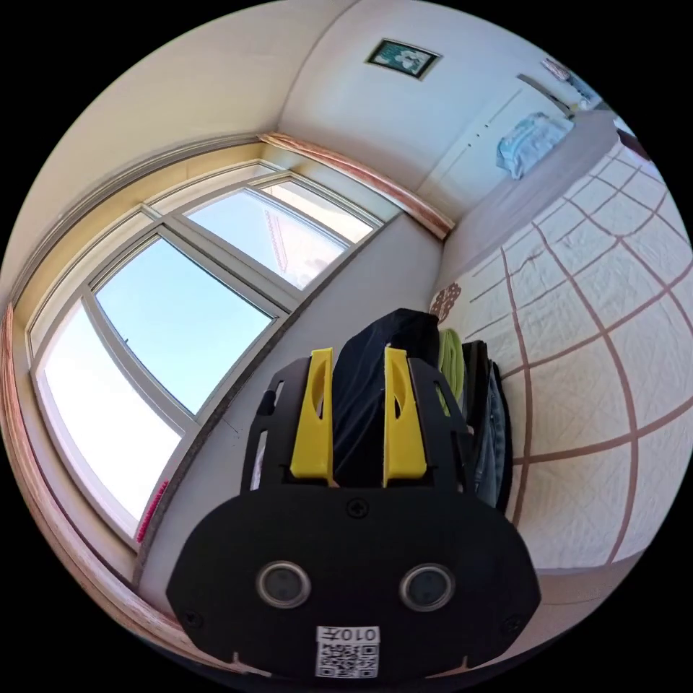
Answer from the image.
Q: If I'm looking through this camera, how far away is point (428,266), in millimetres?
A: Point (428,266) sits about 1240mm away.
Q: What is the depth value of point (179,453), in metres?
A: Its depth is about 0.42m.
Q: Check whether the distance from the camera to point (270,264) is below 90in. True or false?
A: True
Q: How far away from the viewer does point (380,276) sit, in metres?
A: About 1.01m from the camera.
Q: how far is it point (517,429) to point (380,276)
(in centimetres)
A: Around 92cm, point to point.
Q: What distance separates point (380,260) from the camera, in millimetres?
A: The camera is 1070mm from point (380,260).
